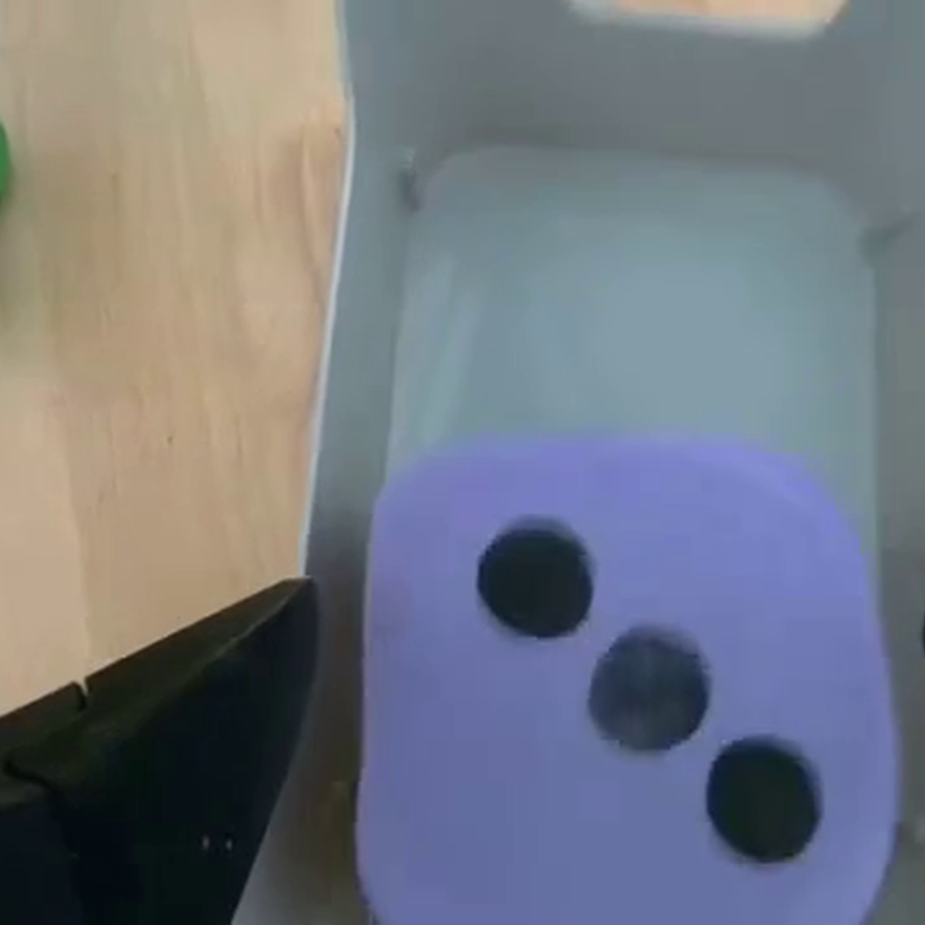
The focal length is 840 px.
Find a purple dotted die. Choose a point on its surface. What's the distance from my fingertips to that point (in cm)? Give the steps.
Where the fingertips would meet: at (621, 607), depth ≈ 10.9 cm
Purple dotted die: at (630, 733), depth ≈ 12.0 cm
Forward = object depth - fingertip depth = 12.0 - 10.9 = 1.1 cm
Right of the fingertips ≈ 0.2 cm
Down from the fingertips ≈ 2.0 cm
Total distance = √(forward² + right² + down²) = √(1.1² + 0.2² + 2.0²) = 2.3 cm
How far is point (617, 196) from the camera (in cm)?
22.5
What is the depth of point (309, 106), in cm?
22.3
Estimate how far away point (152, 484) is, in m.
0.202
